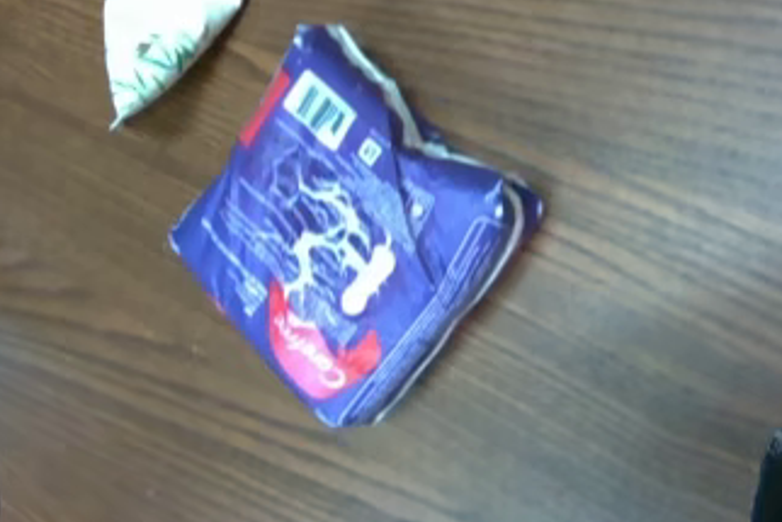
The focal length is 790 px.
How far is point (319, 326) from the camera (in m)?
0.321
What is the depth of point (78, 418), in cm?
45.3
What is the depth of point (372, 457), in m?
0.369
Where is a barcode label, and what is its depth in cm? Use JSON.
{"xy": [314, 103], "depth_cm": 33.1}
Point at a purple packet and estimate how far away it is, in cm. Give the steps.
Position in the image: (346, 241)
Endpoints: (238, 142), (453, 327)
Size in the image = √((453 − 238)² + (327 − 142)²) = 284 px
True size ≈ 12.3 cm
Depth = focal length × true size ÷ size in the image = 790 × 12.3 ÷ 284 = 34.2 cm
